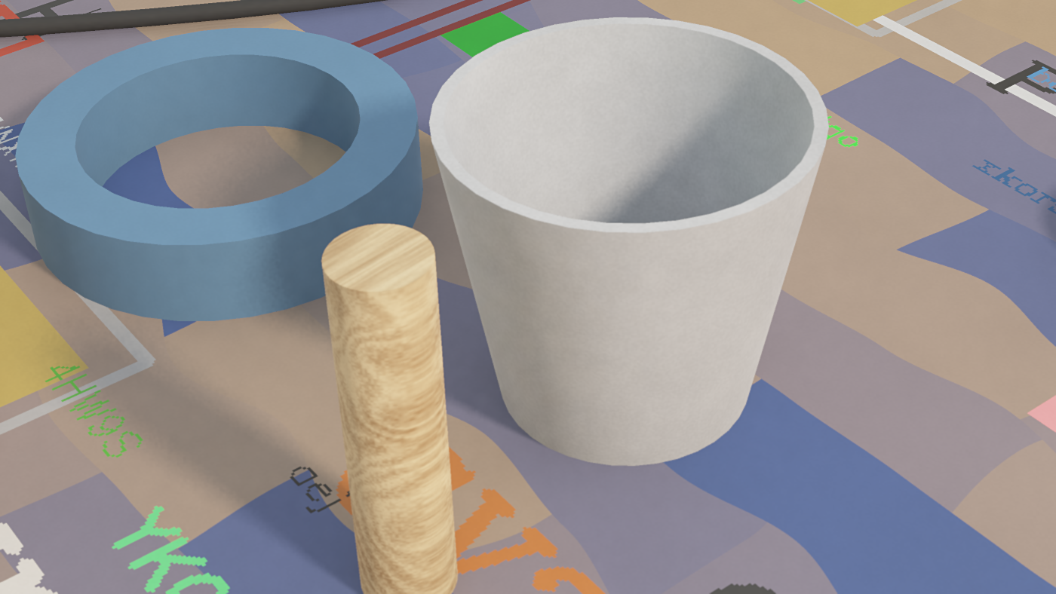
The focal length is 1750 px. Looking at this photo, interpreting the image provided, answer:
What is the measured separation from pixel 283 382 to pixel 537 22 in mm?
184

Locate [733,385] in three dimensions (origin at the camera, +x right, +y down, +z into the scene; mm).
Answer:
(46, 20, 393)

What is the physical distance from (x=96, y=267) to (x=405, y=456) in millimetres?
140

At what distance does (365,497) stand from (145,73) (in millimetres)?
194

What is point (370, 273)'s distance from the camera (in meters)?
0.317

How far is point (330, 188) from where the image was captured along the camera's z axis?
44.7cm

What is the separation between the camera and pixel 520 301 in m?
0.370

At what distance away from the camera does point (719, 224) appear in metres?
0.346

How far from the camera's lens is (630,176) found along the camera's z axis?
1.395ft

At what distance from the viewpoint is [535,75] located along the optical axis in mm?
407

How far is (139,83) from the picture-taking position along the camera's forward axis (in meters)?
0.494

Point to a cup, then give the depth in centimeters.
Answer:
(627, 296), 35.7 centimeters

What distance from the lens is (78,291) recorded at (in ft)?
1.488

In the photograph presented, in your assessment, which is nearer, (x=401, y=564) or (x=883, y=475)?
(x=401, y=564)

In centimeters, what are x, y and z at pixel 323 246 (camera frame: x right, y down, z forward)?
(-5.2, -1.3, 44.2)

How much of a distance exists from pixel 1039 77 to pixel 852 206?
0.092 metres

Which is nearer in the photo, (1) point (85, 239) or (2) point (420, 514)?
(2) point (420, 514)

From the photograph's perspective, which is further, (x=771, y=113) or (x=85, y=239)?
(x=85, y=239)
